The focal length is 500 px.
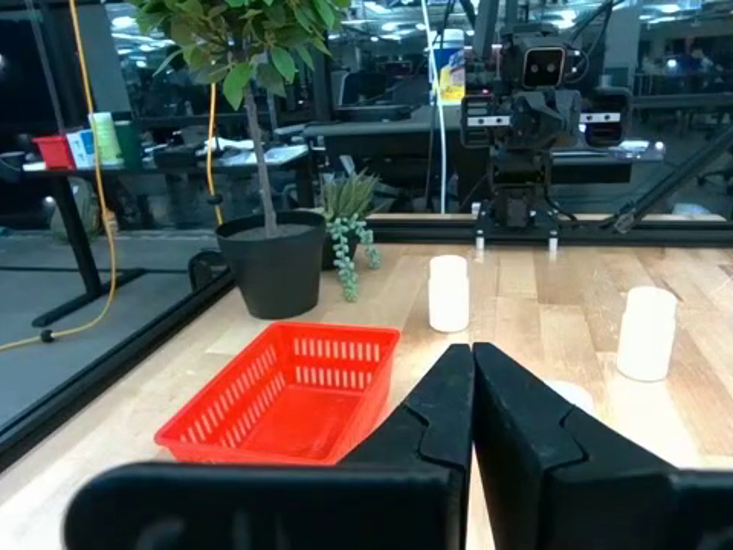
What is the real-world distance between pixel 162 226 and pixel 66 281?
0.819m

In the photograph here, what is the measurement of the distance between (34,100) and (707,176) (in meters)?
4.273

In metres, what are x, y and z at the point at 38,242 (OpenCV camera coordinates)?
(-2.470, -0.248, 3.976)

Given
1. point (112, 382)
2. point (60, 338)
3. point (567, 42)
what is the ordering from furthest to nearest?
point (60, 338)
point (567, 42)
point (112, 382)

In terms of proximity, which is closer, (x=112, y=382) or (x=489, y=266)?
(x=112, y=382)

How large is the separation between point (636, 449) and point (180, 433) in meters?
0.303

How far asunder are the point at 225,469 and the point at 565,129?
51.5 centimetres

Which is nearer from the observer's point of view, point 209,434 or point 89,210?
point 209,434

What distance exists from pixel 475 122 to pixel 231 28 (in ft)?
0.858

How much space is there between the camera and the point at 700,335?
447 millimetres

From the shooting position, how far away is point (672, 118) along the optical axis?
2177 mm

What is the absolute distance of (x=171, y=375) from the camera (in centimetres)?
46.8

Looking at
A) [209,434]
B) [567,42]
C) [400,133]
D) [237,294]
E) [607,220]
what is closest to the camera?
[209,434]

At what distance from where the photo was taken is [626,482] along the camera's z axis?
0.038 m

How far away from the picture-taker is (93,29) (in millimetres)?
3395

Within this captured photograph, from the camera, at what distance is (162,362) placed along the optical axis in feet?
1.608

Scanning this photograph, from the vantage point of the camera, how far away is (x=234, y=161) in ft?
6.784

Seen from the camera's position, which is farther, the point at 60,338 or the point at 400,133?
the point at 60,338

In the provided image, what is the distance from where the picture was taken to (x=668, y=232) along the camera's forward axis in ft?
2.211

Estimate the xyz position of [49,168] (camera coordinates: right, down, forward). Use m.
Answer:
(-1.334, -0.449, 2.219)

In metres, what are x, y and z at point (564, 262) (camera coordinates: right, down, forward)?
(0.270, -0.018, 0.652)

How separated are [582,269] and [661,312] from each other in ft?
0.846

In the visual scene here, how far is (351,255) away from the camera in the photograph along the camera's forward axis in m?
0.682
